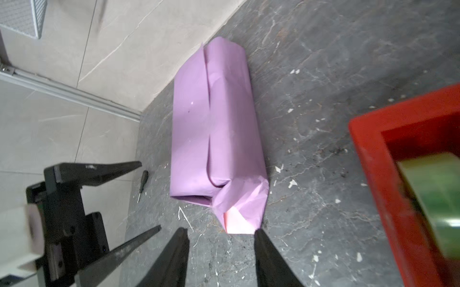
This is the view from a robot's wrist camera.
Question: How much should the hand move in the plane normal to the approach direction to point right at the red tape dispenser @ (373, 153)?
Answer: right: 9.8 centimeters, then up: 3.7 centimeters

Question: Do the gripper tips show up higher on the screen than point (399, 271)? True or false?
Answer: true

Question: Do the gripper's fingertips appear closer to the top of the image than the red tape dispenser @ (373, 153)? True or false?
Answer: false

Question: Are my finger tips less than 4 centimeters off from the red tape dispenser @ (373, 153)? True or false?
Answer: false

